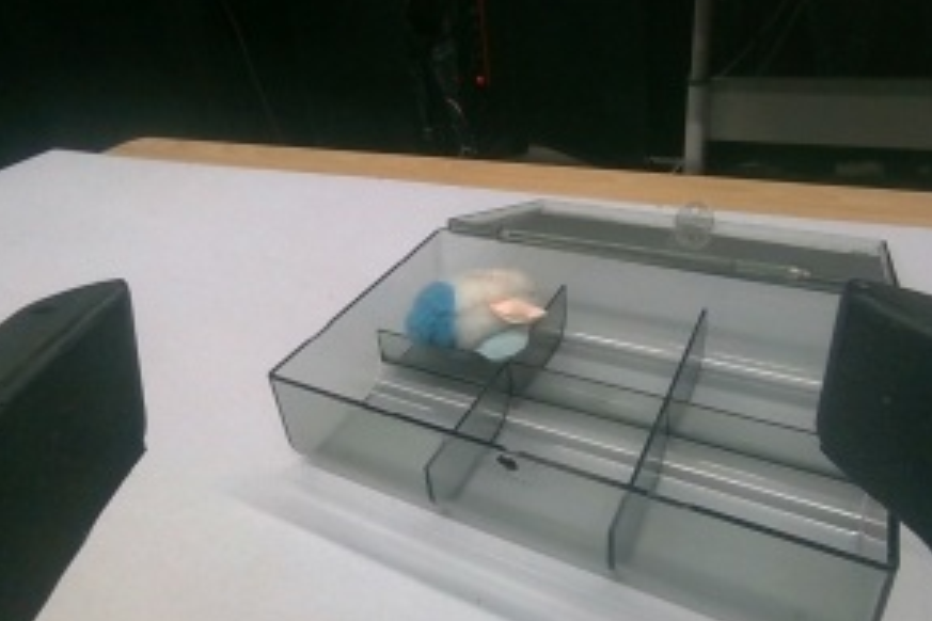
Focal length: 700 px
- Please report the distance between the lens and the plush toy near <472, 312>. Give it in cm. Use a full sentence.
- The camera is separated from the plush toy near <472, 312> by 26.3 cm.
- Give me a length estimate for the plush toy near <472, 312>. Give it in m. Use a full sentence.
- Judging from the image, the plush toy near <472, 312> is about 0.053 m long.
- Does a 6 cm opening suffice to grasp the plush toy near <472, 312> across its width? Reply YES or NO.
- YES.
